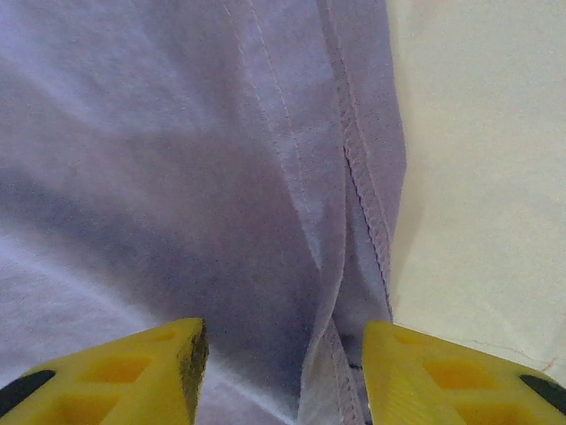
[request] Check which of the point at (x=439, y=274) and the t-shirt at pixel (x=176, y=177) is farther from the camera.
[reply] point at (x=439, y=274)
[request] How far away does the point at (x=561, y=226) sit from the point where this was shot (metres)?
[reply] 0.121
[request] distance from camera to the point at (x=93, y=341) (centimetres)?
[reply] 11.7
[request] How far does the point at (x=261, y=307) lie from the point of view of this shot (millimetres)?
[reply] 116
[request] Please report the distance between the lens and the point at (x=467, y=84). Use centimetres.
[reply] 10.0
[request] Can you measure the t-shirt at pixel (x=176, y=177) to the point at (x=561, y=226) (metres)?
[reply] 0.131
